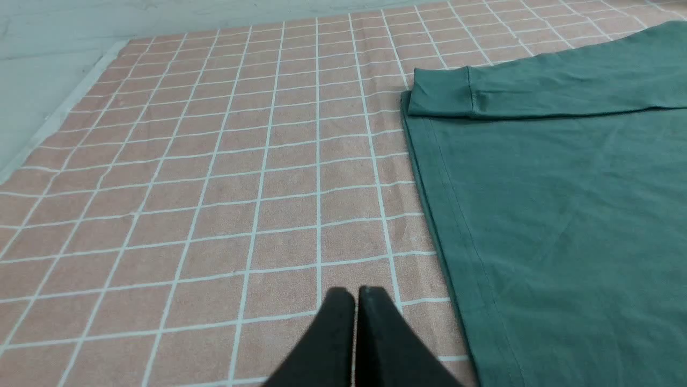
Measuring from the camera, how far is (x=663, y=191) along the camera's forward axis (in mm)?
336

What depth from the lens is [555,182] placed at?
35.7 cm

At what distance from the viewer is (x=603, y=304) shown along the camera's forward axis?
26.9 centimetres

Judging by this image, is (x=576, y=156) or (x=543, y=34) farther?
(x=543, y=34)

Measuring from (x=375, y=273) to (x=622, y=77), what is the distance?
330 mm

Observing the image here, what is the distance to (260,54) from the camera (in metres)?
0.625

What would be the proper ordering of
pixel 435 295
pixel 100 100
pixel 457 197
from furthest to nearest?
pixel 100 100, pixel 457 197, pixel 435 295

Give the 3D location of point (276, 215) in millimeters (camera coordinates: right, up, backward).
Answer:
(-52, -12, -363)

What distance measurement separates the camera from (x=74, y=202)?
15.87 inches

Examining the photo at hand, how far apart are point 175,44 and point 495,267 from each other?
57.1 centimetres

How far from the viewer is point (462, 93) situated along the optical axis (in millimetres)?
460

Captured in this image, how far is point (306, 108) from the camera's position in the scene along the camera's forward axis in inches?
19.44

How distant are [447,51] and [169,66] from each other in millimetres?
347

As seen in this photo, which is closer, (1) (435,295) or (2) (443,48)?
(1) (435,295)

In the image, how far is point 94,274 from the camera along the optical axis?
1.091 ft

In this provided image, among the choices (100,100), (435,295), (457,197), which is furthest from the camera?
(100,100)

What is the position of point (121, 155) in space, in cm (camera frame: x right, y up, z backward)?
(-21.0, 4.1, -45.6)

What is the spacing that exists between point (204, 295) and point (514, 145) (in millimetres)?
268

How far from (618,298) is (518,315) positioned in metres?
0.057

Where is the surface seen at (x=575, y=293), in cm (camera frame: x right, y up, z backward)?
(13.1, -5.3, -27.7)

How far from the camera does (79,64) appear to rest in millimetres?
667

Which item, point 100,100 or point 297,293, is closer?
point 297,293

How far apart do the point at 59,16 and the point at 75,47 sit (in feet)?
0.158
